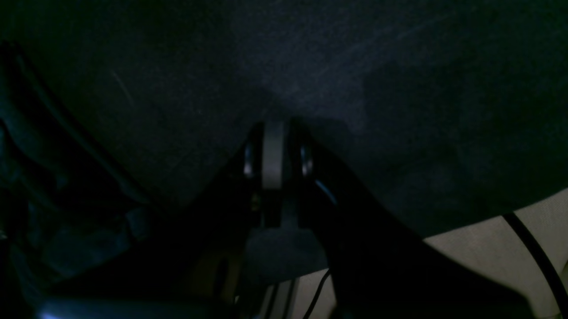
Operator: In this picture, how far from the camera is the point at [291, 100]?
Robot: about 13.1 cm
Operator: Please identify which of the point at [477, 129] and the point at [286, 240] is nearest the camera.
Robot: the point at [477, 129]
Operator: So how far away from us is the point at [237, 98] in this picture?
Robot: about 13.7 cm
